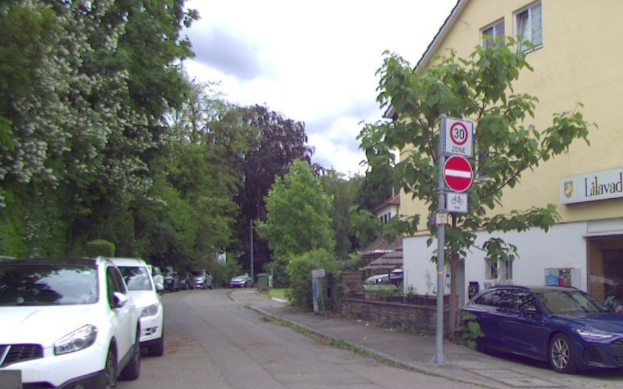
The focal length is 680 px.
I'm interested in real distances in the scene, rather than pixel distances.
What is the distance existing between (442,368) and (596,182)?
6723 mm

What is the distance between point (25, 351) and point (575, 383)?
708 centimetres

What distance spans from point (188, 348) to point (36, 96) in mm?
4780

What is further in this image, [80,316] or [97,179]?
[97,179]

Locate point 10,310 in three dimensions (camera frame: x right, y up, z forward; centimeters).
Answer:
(-280, -107, 674)

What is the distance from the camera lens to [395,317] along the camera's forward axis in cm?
1608

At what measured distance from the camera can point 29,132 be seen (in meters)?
11.8

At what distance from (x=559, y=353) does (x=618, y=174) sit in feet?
15.6

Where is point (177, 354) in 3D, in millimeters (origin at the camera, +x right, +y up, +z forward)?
(-2258, -2636, 11832)

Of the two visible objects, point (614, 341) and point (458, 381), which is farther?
point (614, 341)

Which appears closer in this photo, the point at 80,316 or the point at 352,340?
the point at 80,316

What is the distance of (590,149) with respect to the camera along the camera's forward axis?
1488 cm

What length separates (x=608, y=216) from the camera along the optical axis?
14372 millimetres

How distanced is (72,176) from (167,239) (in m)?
35.3

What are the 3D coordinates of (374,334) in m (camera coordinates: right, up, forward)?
(1.37, -2.89, 14.42)

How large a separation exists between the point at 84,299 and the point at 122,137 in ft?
23.2

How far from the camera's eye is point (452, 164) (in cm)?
1129

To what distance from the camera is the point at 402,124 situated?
43.0 ft

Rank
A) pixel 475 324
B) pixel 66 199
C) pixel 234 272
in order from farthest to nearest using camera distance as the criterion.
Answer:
pixel 234 272 → pixel 66 199 → pixel 475 324

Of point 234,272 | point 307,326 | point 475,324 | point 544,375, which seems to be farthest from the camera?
point 234,272

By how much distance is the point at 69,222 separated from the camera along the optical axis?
16911 mm

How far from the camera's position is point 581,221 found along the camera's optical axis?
1514 cm

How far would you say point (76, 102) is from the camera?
13605 mm
